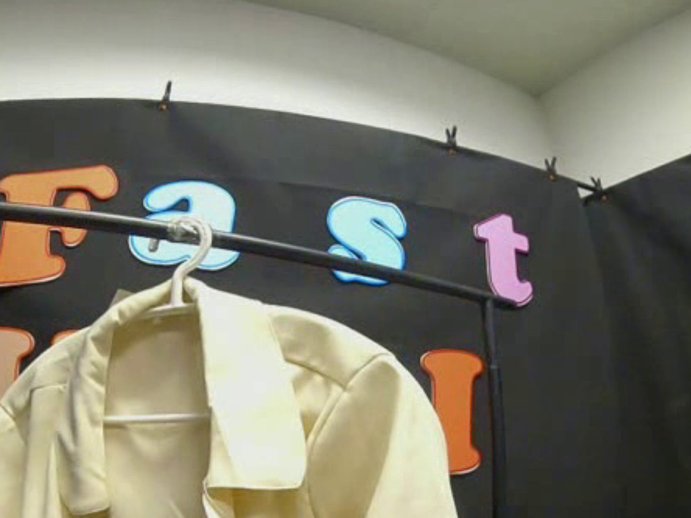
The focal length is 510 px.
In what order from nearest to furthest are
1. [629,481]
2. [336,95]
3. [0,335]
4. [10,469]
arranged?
[10,469], [0,335], [629,481], [336,95]

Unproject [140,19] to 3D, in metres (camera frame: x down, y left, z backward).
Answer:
(-1.199, 0.784, -1.733)

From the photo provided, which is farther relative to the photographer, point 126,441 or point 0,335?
point 0,335

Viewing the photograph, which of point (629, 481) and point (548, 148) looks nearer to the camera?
point (629, 481)

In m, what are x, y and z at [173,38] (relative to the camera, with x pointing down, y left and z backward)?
(-1.061, 0.642, -1.755)

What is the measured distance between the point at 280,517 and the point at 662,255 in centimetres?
138.9

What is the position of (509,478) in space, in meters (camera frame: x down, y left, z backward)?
(0.582, -0.417, -1.058)

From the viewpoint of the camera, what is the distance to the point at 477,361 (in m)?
1.169

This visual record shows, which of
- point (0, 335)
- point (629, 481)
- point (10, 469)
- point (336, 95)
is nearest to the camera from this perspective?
point (10, 469)

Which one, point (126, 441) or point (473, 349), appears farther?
point (473, 349)

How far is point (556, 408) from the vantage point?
46.90 inches

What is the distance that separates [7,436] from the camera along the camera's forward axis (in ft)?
1.174

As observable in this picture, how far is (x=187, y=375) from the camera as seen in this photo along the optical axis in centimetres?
40.0

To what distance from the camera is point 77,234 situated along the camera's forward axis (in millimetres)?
982

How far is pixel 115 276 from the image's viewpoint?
988mm

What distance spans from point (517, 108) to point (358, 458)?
2.505m

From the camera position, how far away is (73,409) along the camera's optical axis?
34.7cm

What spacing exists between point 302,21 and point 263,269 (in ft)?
5.215

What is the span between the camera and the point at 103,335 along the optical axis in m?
0.383

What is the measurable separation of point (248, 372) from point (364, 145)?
108.5cm

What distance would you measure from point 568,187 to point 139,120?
129.3 centimetres

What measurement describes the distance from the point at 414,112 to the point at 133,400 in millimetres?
1962

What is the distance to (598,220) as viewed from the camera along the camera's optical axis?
1503mm
